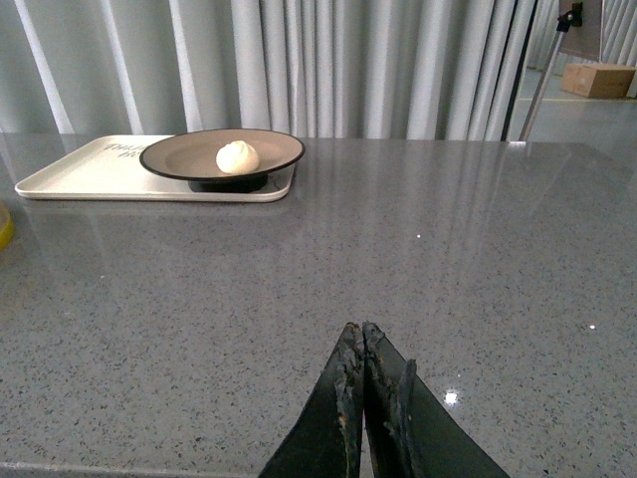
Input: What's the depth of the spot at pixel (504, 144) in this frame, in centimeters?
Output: 73.7
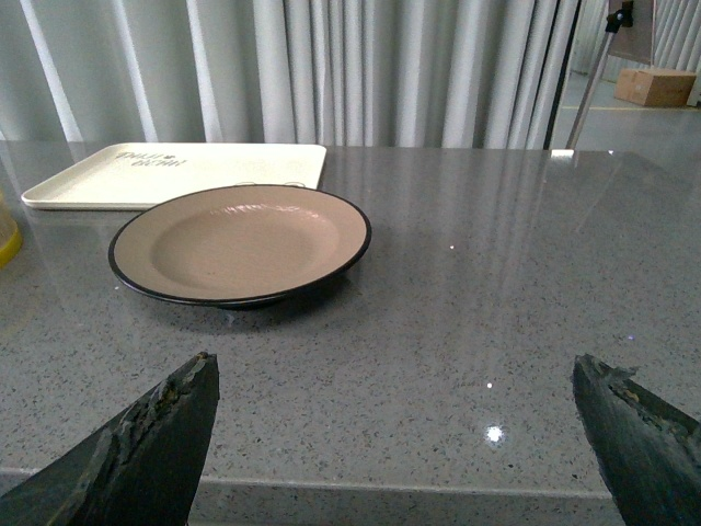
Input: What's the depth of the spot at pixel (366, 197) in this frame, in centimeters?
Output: 58.5
